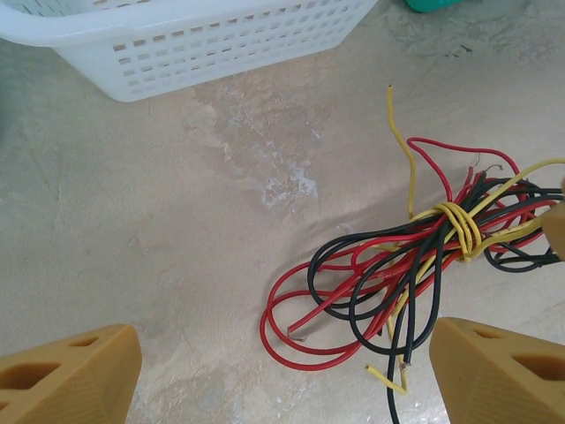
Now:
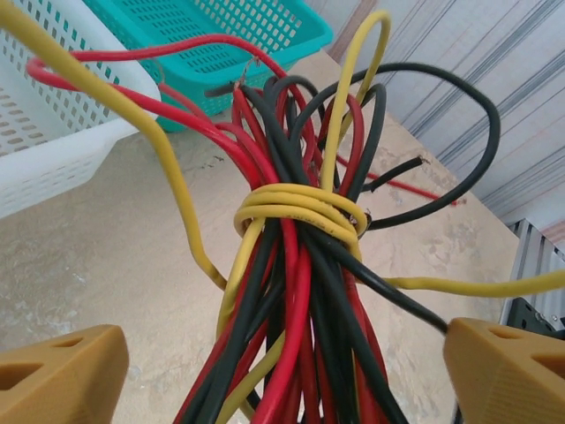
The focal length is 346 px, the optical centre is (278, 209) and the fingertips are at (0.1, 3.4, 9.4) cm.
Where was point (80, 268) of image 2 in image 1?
[318, 125]
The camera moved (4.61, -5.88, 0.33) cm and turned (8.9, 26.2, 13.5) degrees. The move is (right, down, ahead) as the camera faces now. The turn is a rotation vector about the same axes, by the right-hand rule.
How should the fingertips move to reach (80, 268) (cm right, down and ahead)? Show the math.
Match in image 1: (318, 125)
Lens distortion: small
Corrected for the turn = (318, 125) rotated by (-8.9, -26.2, -13.5) degrees = (141, 189)
Disparity in y = 189 - 268 = -79 px
Pixels from centre = 189 - 209 = -20 px
Depth = (focal length * move down - pixels from centre * move ahead) / disparity = (346 * (-5.88) - (-20) * 0.33) / (-79) = (-2034.48 - (-6.6)) / (-79) = -2027.88 / (-79) = 25.7 cm
Right of the camera: about -15.0 cm
Down from the camera: about 4.4 cm
Offset = (right, down, depth) - fingertips = (-15.0, 4.4, 25.7) - (0.1, 3.4, 9.4) = (-15.1, 1.0, 16.3) cm
Between the fingers? no
